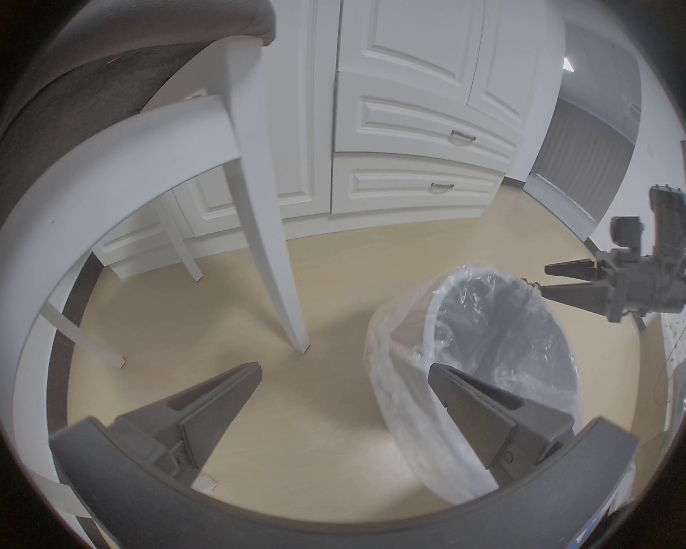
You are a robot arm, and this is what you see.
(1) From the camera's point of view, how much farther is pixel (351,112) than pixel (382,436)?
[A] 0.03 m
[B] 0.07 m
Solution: [B] 0.07 m
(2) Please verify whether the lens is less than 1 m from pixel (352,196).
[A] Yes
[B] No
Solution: [A] Yes
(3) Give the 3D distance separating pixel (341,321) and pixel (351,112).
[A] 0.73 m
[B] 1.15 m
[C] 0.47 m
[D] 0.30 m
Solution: [C] 0.47 m
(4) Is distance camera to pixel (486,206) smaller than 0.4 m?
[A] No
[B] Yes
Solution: [A] No
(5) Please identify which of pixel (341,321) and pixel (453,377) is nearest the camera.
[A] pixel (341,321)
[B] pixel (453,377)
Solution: [B] pixel (453,377)
